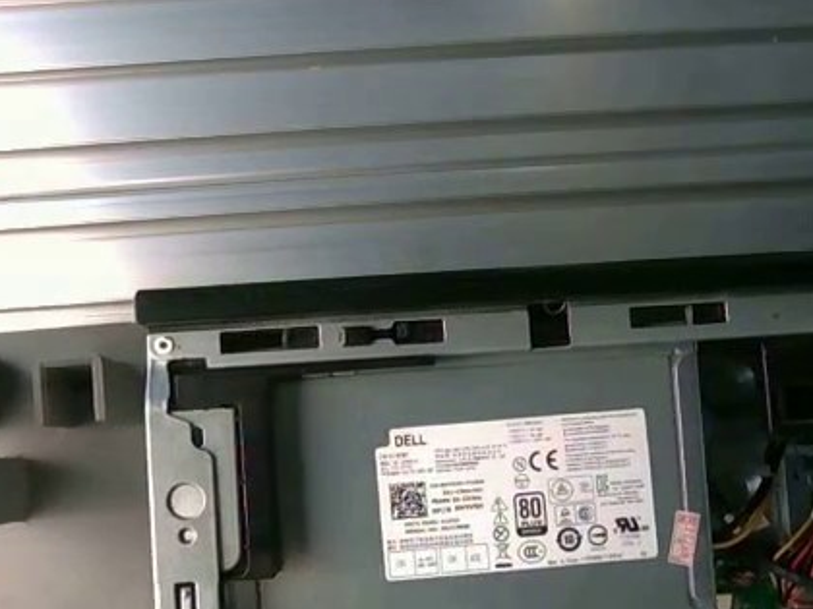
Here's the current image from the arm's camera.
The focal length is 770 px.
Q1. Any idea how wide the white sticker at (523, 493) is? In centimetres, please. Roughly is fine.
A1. That'd be about 4 cm.

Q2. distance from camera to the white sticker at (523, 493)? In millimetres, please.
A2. I'd say 216 mm.

